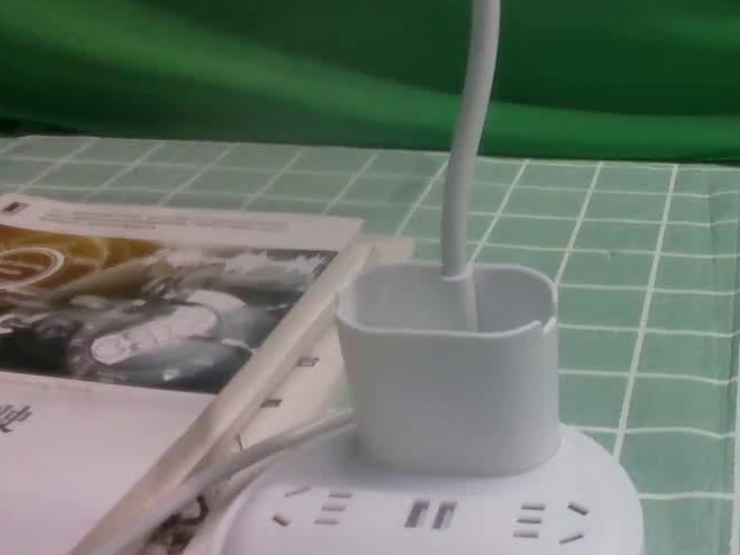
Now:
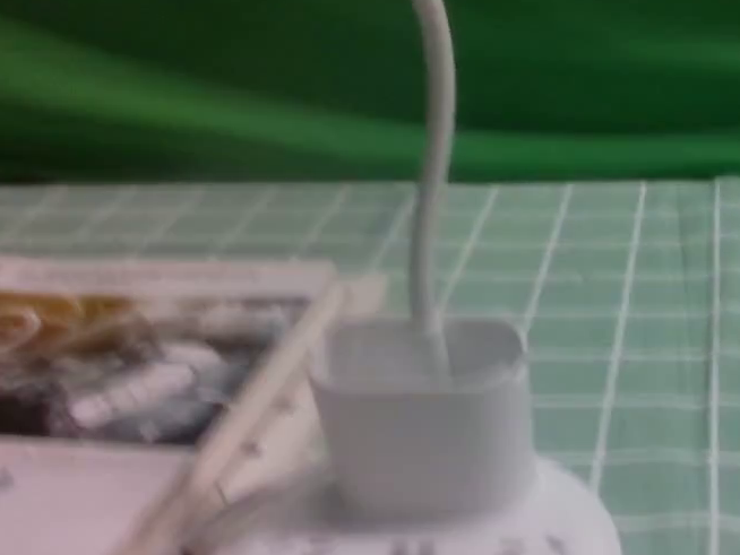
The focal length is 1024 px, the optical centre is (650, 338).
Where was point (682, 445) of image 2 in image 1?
[707, 421]
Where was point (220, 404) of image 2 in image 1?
[242, 347]
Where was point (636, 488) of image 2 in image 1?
[659, 460]
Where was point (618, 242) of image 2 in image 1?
[647, 220]
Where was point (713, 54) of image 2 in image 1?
out of view
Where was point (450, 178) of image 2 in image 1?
[483, 140]
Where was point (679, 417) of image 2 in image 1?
[704, 393]
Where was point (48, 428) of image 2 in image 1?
[66, 363]
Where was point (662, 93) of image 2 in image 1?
[699, 73]
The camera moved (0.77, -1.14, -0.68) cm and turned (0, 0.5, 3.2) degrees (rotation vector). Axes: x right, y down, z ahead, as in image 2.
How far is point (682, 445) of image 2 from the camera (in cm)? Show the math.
In image 1: (707, 421)
Lens distortion: small
With the camera's turn undone = (707, 421) rotated by (0, -0.5, -3.2) degrees = (703, 418)
Disparity in y = 418 - 445 = -27 px
Pixels from centre = 418 - 338 = 80 px
Depth = (focal length * move down - pixels from centre * move ahead) / disparity = (1024 * (-1.14) - 80 * (-0.68)) / (-27) = (-1167.36 - (-54.4)) / (-27) = -1112.96 / (-27) = 41.2 cm
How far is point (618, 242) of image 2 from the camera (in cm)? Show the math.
In image 1: (647, 220)
Lens distortion: small
With the camera's turn undone = (647, 220) rotated by (0, -0.5, -3.2) degrees = (631, 221)
Disparity in y = 221 - 242 = -21 px
Pixels from centre = 221 - 338 = -117 px
Depth = (focal length * move down - pixels from centre * move ahead) / disparity = (1024 * (-1.14) - (-117) * (-0.68)) / (-21) = (-1167.36 - 79.56) / (-21) = -1246.92 / (-21) = 59.4 cm
